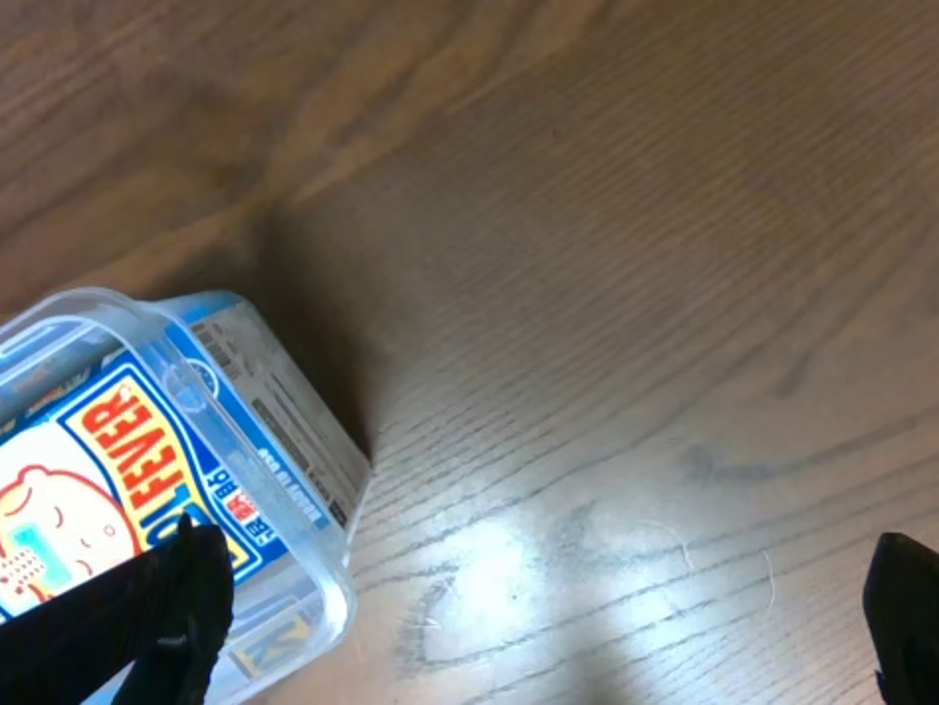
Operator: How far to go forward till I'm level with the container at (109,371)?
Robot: 13.1 cm
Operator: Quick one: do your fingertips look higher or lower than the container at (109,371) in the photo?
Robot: Lower
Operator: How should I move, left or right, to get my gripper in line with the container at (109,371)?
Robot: Left
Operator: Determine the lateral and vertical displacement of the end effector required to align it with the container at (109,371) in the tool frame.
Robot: Left: 15.7 cm and down: 3.2 cm
